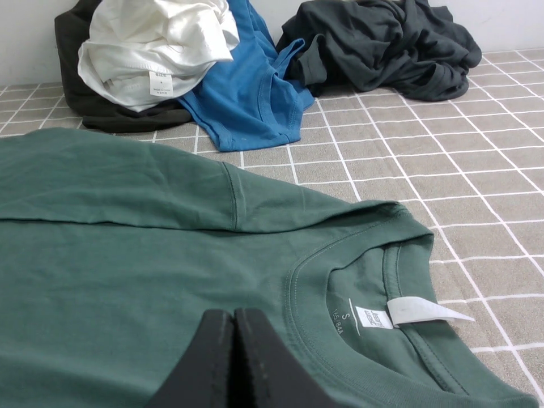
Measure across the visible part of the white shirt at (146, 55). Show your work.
Real size ≈ 17.7 cm
Edge pixels: (79, 55), (230, 55)
Size in the image = 230 - 79 = 151 px
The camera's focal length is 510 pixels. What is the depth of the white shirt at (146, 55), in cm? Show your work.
Distance from the camera = focal length * real size / size in the image = 510 * 17.7 / 151 = 59.8 cm
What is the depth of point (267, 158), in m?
0.510
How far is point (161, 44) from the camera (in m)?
0.581
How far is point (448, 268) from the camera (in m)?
0.355
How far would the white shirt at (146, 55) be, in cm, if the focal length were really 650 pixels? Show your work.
Distance from the camera = focal length * real size / size in the image = 650 * 17.7 / 151 = 76.2 cm
